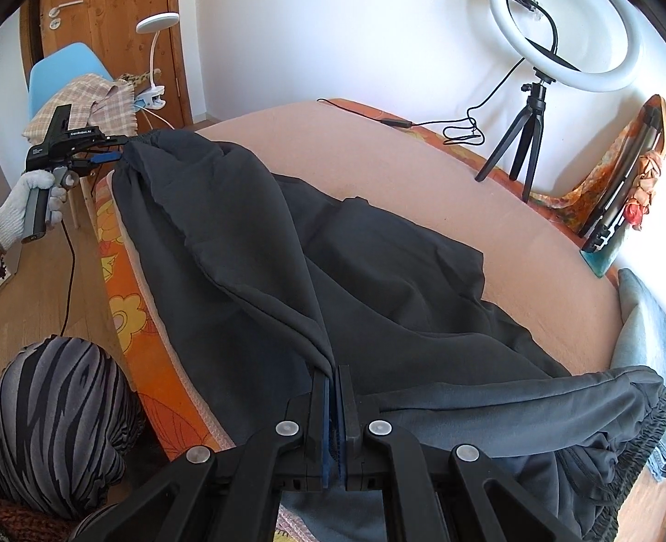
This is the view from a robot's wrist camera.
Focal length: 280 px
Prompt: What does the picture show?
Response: A gripper in the foreground holds dark grey fabric over a peach-covered surface, while a gloved hand holds another gripper at the left and a ring light stands on a tripod behind.

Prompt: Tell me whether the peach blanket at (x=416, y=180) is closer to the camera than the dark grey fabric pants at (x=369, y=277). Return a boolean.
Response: false

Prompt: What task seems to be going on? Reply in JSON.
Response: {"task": "spreading or folding a dark grey garment with two grippers"}

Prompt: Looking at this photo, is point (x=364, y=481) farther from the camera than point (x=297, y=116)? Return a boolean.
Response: false

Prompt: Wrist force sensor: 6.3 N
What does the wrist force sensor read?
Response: 6.3 N

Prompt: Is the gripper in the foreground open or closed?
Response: Closed, or nearly so

